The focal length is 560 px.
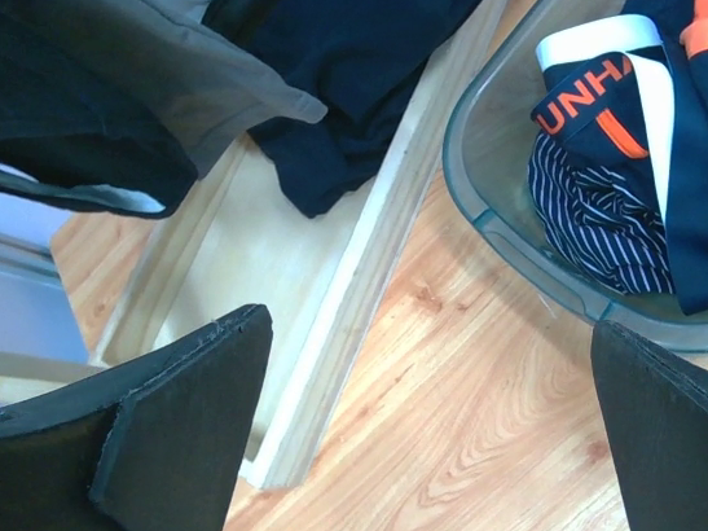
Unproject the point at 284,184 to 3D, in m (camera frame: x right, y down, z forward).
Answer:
(-0.062, -0.074, 0.525)

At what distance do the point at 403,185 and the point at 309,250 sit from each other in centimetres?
11.7

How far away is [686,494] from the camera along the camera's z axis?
8.6 centimetres

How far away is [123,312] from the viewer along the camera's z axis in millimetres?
558

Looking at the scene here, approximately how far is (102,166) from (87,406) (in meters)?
0.252

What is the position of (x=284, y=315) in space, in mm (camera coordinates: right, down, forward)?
(-60, 44, 513)

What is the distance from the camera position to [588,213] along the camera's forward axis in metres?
0.361

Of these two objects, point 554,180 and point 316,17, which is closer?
point 554,180

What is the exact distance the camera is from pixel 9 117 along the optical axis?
0.233 metres

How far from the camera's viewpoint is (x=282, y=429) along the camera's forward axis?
16.63 inches

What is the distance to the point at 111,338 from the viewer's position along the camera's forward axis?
0.555 m

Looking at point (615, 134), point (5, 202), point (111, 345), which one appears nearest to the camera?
point (615, 134)

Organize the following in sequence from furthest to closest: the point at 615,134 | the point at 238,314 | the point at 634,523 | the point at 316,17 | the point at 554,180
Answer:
the point at 316,17 → the point at 554,180 → the point at 615,134 → the point at 238,314 → the point at 634,523

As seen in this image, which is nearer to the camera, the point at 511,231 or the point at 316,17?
the point at 511,231

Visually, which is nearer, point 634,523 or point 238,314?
point 634,523

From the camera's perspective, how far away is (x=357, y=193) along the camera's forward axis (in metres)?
0.506

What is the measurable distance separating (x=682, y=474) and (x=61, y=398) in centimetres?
10.0

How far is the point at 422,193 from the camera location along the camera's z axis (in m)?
0.472

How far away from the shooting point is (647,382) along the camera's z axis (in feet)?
0.337

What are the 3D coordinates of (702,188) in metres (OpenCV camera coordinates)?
(0.194, -0.043, 0.287)

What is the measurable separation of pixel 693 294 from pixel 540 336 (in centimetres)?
12.5

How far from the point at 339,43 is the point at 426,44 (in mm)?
67

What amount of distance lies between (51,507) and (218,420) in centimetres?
5.0
